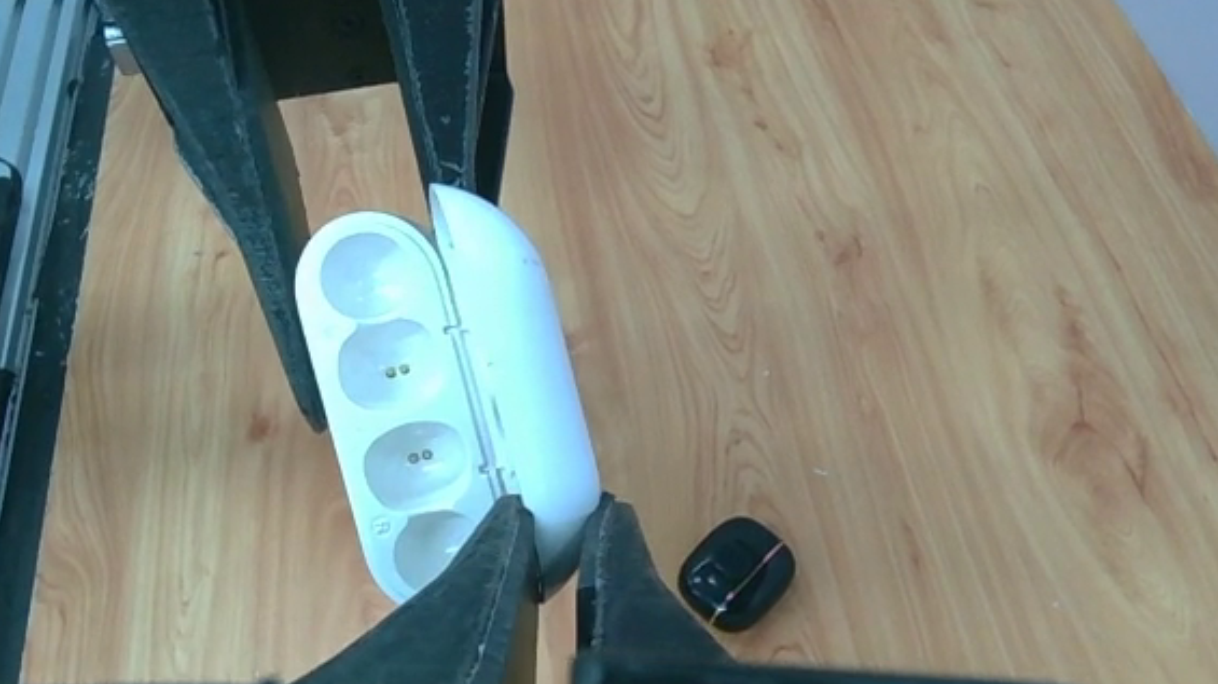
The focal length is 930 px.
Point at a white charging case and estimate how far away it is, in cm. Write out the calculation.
Position in the image: (427, 316)
Opposite edges: (331, 427), (569, 364)
Size in pixels = √((569 − 331)² + (427 − 364)²) = 246 px
Physical size ≈ 3.9 cm
Depth = focal length × physical size ÷ size in pixels = 930 × 3.9 ÷ 246 = 14.7 cm
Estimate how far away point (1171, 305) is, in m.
0.52
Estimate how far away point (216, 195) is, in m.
0.15
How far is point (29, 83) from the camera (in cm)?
66.1
